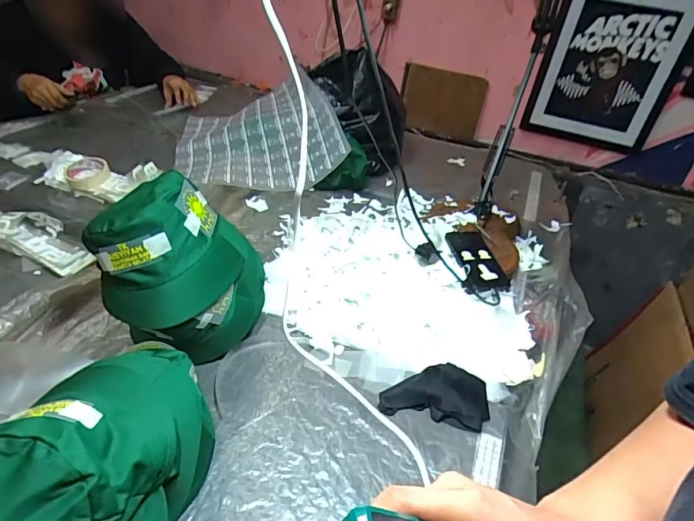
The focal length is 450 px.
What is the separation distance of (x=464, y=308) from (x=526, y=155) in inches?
42.65

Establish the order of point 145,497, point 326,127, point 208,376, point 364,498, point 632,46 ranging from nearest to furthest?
point 145,497 < point 364,498 < point 208,376 < point 326,127 < point 632,46

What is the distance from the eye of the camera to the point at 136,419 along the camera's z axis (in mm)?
433

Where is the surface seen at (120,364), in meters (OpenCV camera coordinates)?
(-0.248, 0.114, 0.497)

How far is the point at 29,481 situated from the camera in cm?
35.0

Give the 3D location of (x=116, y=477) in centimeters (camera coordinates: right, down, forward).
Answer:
(-19.6, 18.5, 38.7)

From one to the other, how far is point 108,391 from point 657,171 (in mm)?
1815

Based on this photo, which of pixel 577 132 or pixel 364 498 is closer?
pixel 364 498

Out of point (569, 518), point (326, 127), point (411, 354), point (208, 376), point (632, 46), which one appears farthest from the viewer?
point (632, 46)

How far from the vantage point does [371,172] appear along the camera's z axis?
1265mm

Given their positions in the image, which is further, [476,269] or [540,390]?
[476,269]

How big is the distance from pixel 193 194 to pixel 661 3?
1564 millimetres

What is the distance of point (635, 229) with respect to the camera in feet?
5.40

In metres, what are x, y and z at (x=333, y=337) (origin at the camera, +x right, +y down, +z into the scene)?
(-0.023, 0.127, 0.754)

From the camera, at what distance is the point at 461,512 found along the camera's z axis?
0.23 metres

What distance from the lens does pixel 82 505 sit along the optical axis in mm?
359

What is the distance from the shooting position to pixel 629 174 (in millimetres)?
1622

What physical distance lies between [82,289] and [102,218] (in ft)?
0.79

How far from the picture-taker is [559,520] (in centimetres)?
27.3

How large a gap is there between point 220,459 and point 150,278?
0.25m

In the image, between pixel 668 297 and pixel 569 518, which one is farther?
pixel 668 297

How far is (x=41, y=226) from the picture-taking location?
2.946 ft

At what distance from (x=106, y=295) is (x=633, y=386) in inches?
74.49
